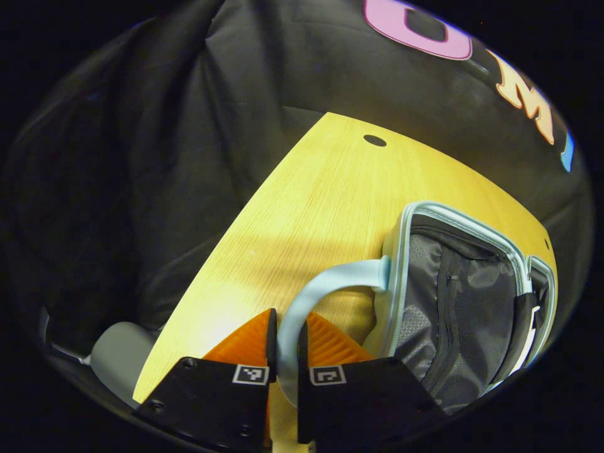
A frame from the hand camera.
Where along the depth axis is pixel (139, 231), counting from the camera?
(A) 24.1 cm (B) 45.3 cm (C) 85.2 cm
-> (B)
Which one's further back, the suitcase at (455, 302) or the table at (323, 201)?
(A) the table (B) the suitcase
-> (A)
Guess how far pixel (419, 174) is from the lens.
(A) 15.7 cm (B) 33.9 cm
-> (B)
